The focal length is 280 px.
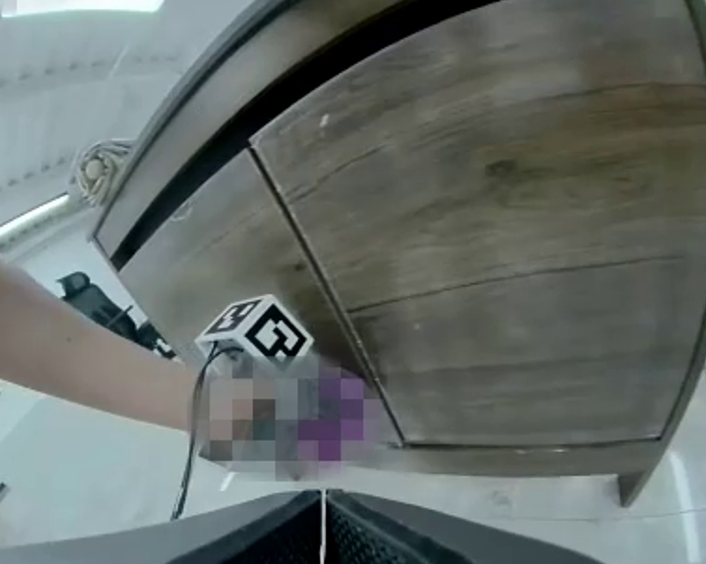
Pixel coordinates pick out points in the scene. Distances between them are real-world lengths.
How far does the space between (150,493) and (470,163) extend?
1420 millimetres

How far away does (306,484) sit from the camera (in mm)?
601

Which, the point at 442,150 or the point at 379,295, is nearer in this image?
the point at 442,150

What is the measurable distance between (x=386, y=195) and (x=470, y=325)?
0.143m

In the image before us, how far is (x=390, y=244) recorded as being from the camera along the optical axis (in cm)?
25.8

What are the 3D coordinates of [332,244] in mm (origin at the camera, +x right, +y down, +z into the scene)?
(-19, -36, 276)

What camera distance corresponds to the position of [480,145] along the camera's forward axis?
7.82 inches

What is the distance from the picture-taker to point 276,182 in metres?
0.264

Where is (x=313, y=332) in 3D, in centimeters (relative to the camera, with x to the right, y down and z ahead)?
(-4.7, 6.0, 33.6)

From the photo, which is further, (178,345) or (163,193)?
(178,345)

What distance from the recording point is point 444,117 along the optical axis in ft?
0.650

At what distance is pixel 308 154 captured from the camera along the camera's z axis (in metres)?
0.243

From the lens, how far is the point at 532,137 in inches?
7.22

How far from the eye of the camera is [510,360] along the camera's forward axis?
266 mm

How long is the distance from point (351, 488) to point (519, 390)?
494 mm

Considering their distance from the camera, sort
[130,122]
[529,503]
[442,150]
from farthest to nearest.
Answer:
[130,122] > [529,503] > [442,150]

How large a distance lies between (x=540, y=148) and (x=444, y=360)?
0.703 ft
